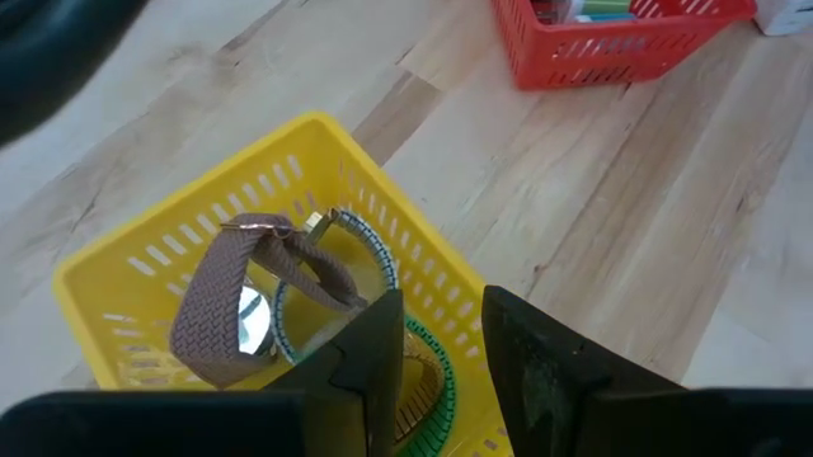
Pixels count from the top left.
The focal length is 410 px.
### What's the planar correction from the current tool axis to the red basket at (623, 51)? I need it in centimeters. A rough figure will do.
The gripper should go 10 centimeters right and 7 centimeters up.

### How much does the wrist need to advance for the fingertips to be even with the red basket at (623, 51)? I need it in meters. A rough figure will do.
Something like 0.14 meters.

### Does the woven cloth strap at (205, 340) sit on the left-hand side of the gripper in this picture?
Yep

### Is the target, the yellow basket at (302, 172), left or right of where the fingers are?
Should be left.

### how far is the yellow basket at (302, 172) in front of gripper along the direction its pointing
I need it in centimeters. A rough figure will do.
Around 8 centimeters to go.

